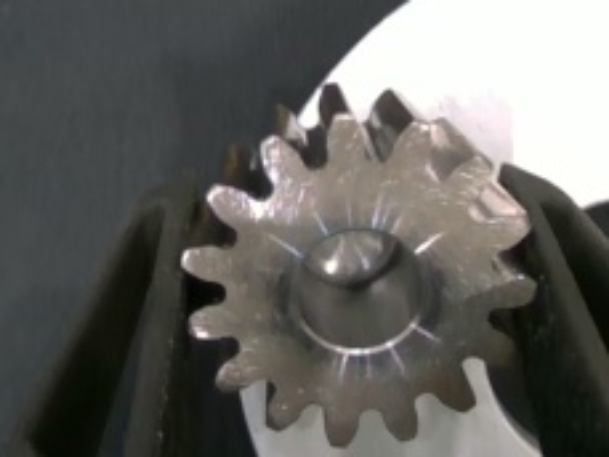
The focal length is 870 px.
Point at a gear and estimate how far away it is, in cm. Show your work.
Pixel: (363, 274)
Edge pixels: (269, 391), (463, 138)
Size in the image = √((463 − 269)² + (391 − 138)²) = 319 px
Actual size ≈ 3.8 cm
Distance = focal length × actual size ÷ size in the image = 870 × 3.8 ÷ 319 = 10.4 cm
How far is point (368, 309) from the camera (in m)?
0.10
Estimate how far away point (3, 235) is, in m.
0.16
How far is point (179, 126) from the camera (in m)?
0.15
